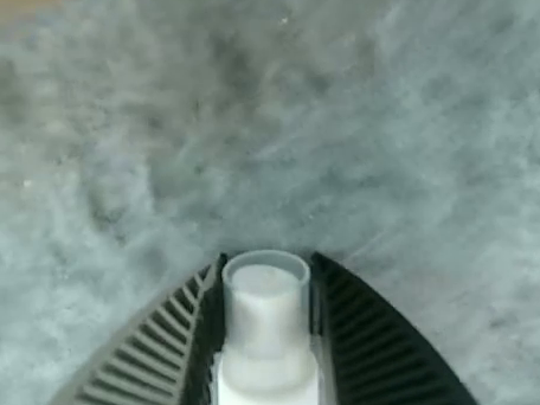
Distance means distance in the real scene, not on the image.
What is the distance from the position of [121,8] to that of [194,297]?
0.064 metres

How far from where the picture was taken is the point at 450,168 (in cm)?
12.9

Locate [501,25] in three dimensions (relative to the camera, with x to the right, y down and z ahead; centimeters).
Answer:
(5.3, -4.0, 12.0)

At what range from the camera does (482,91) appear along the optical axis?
0.407 feet

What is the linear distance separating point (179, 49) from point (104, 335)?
0.074 metres

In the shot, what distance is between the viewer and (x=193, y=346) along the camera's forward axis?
0.102 meters

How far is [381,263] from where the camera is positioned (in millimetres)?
135

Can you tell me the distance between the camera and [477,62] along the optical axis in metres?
0.122

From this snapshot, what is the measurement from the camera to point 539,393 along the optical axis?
14.5 cm

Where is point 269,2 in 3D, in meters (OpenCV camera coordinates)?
(0.000, -0.044, 0.119)

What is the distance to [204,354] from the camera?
105mm

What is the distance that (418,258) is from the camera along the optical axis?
0.135 meters

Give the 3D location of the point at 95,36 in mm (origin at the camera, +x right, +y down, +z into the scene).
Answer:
(-38, -36, 120)

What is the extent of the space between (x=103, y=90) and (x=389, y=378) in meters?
0.087

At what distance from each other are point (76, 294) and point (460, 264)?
9.8cm

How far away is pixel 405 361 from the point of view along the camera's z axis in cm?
9.5

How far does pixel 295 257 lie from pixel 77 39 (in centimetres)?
6.9

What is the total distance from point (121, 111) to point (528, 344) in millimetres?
121

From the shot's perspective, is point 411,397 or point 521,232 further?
point 521,232

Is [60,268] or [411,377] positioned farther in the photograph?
[60,268]
